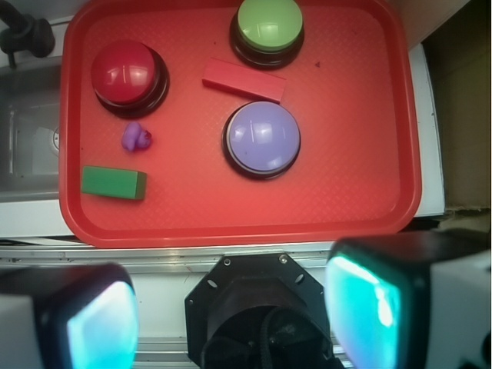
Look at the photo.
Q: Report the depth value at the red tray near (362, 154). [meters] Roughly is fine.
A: It's roughly 0.29 meters from the lens.
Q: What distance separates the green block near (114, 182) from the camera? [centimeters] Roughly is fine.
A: 26 centimeters.
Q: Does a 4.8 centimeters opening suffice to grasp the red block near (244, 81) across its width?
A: Yes.
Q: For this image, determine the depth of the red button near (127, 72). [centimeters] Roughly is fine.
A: I'd estimate 25 centimeters.
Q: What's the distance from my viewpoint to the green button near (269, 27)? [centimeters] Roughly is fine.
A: Its depth is about 26 centimeters.
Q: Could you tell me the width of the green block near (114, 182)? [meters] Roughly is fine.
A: About 0.03 meters across.
